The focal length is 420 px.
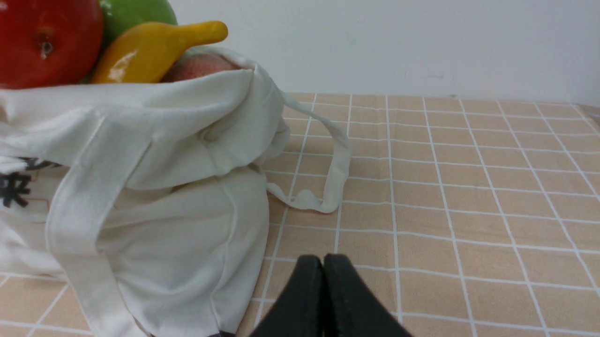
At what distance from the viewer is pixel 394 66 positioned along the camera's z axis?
562 mm

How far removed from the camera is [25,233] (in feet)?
0.76

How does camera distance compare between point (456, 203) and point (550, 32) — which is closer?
point (456, 203)

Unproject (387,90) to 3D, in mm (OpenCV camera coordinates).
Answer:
(108, -119, 584)

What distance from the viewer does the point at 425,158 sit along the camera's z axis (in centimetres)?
45.6

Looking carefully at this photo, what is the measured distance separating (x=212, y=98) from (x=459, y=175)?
0.914 ft

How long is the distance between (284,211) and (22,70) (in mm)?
225

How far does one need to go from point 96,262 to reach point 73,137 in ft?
0.21

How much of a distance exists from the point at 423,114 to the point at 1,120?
453 millimetres

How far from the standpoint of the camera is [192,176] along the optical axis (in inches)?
9.73

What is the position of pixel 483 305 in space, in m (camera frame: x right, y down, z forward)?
(0.121, 0.090, 0.296)

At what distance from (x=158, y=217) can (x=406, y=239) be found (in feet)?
0.67

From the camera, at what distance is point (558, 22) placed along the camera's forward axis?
511 millimetres

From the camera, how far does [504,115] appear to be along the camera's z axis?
539 mm

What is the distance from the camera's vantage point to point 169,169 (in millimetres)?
235

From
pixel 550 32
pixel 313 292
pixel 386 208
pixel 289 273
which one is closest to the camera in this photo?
pixel 313 292

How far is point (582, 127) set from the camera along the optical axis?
1.686 ft

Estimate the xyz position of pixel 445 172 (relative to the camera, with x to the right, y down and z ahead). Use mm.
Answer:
(139, -3, 435)

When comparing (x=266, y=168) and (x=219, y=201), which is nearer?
(x=219, y=201)

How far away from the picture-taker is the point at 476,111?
21.76 inches

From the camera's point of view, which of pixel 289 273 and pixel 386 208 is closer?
pixel 289 273

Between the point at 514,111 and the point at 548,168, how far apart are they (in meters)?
0.13

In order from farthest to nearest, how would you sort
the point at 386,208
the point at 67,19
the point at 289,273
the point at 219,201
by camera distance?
the point at 386,208
the point at 289,273
the point at 219,201
the point at 67,19
